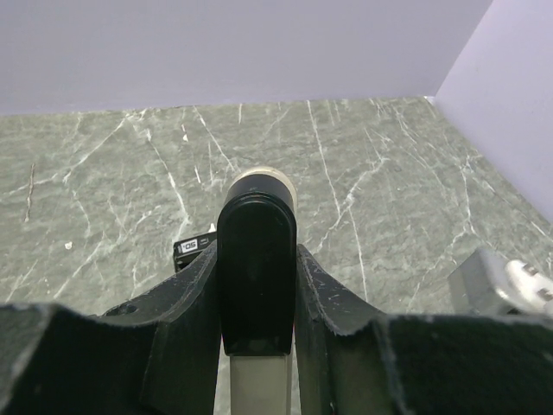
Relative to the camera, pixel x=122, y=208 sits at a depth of 46 cm.
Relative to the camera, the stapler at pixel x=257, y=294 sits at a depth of 12 cm.
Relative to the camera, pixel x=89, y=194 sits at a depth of 46 cm.
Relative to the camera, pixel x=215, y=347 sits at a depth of 12 cm.
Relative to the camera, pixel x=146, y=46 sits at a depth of 53 cm.
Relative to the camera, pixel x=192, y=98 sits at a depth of 63 cm.
